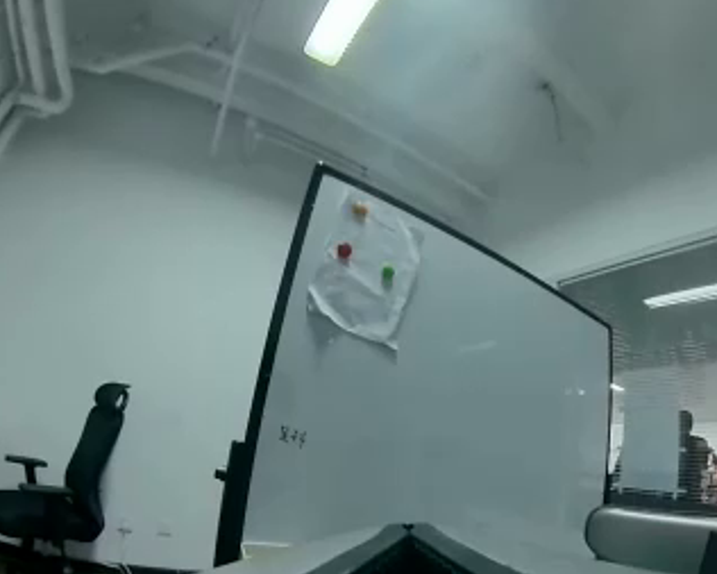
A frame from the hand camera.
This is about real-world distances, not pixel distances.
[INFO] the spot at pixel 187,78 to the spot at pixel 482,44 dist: 6.8 feet
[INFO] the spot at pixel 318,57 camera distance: 5.5 feet
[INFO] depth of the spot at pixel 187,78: 7.8 feet
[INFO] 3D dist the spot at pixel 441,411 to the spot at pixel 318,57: 6.0 feet
